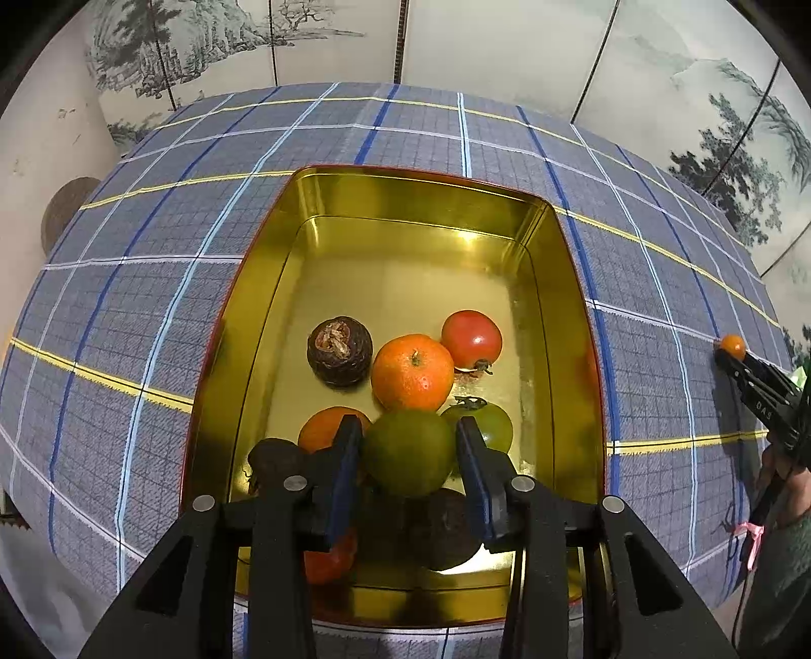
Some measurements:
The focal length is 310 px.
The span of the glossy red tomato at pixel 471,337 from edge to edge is 32mm.
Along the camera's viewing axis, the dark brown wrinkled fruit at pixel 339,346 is 149mm out.
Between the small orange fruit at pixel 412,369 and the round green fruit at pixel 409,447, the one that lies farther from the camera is the small orange fruit.
